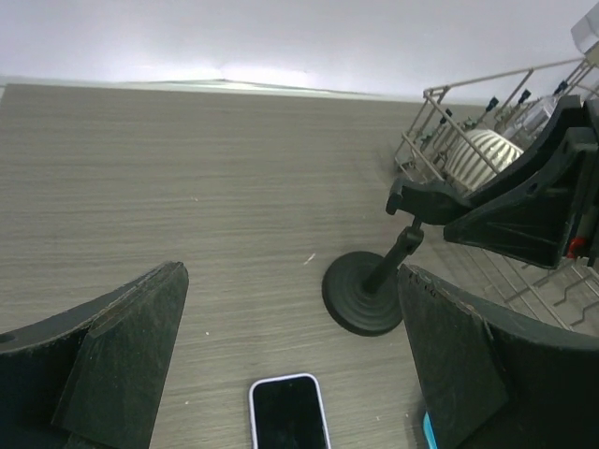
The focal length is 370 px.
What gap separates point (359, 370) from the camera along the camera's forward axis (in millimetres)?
419

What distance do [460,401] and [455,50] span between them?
2.431 feet

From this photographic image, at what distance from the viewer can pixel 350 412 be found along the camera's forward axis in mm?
393

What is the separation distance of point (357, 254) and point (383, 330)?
10.3 cm

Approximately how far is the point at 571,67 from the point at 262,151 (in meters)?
0.68

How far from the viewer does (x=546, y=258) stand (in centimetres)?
25.9

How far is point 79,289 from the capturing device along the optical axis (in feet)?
1.35

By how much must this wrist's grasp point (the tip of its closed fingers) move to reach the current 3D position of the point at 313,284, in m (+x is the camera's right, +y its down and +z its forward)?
(0.019, 0.056, 0.317)

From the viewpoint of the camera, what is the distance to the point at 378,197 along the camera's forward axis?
0.56 metres

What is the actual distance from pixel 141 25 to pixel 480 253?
2.037 feet

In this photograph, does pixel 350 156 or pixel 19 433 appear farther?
pixel 350 156

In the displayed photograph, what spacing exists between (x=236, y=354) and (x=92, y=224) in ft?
0.80

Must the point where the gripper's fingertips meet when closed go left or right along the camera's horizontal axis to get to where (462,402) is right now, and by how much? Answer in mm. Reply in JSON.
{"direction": "right", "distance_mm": 46}

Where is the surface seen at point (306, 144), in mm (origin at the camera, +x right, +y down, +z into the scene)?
(10, -133, 598)

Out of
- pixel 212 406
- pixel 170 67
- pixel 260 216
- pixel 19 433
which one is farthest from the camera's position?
pixel 170 67

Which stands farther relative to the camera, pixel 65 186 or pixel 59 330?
pixel 65 186

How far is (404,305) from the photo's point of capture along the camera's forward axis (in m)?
0.14

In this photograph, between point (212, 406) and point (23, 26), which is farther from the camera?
point (23, 26)

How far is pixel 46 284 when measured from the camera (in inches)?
16.02

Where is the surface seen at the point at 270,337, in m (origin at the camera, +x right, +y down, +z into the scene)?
(-0.034, 0.127, 0.421)

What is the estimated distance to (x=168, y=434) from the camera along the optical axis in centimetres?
35.3

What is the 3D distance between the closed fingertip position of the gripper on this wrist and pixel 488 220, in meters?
0.19

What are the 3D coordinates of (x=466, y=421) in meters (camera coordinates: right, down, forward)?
(0.042, 0.050, 0.093)

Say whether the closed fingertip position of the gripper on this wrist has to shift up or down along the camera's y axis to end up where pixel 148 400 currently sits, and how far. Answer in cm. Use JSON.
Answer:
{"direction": "down", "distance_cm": 3.5}

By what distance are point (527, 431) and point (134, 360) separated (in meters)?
0.10

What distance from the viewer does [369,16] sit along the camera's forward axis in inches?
23.75

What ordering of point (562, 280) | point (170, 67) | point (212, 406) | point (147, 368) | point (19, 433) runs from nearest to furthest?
point (19, 433)
point (147, 368)
point (212, 406)
point (562, 280)
point (170, 67)
